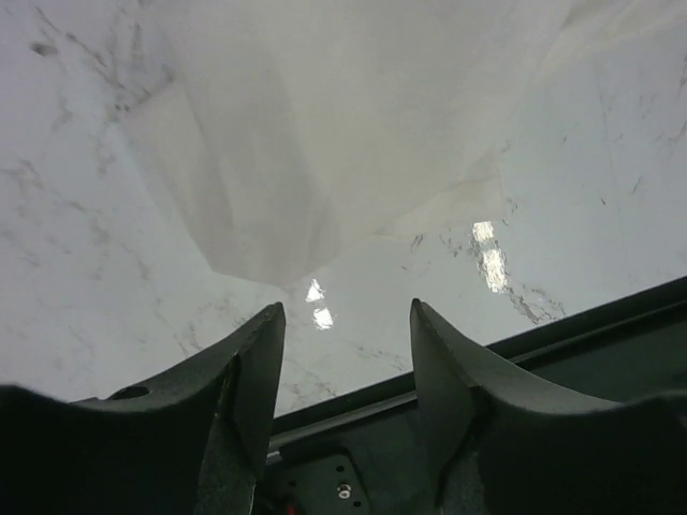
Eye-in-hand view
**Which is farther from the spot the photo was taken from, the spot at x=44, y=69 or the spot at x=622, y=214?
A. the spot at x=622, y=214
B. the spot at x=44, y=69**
A. the spot at x=622, y=214

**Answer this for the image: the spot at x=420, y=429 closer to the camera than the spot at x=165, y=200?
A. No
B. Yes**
A. No

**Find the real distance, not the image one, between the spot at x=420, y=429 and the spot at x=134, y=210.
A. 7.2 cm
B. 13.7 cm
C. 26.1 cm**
C. 26.1 cm

